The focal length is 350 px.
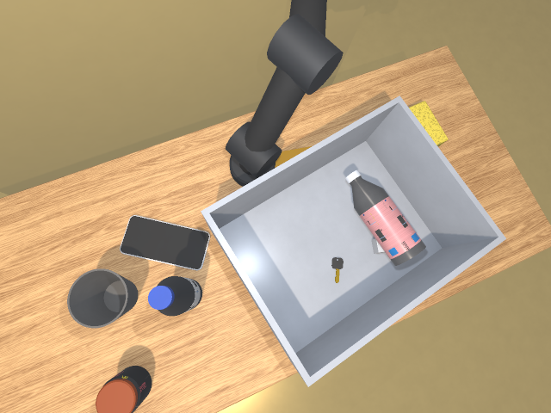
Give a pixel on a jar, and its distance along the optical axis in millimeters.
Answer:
(124, 391), 536 millimeters

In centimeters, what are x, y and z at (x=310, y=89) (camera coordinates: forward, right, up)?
(47.8, 4.8, 16.0)

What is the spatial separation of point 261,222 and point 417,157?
324mm

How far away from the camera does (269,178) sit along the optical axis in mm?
566

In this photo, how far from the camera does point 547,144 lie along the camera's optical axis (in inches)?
69.57

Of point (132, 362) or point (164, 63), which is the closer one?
point (132, 362)

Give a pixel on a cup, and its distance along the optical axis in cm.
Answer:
(101, 298), 64.2 cm

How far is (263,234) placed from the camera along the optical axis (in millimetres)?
709

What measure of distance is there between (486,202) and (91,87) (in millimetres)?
1028

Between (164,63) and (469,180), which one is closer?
(469,180)

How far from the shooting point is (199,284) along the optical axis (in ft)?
2.21

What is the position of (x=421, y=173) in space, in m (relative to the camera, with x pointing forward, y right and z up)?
(0.667, 0.278, 0.063)

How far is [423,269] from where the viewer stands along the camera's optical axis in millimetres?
670

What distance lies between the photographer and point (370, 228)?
668 millimetres

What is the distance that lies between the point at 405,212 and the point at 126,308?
0.57 m

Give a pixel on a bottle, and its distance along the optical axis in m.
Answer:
[384,220], 0.645 m

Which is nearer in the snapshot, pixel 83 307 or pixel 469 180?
pixel 83 307

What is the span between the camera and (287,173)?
60.7 centimetres

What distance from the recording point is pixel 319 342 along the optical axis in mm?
631

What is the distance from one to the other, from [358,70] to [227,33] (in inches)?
38.72
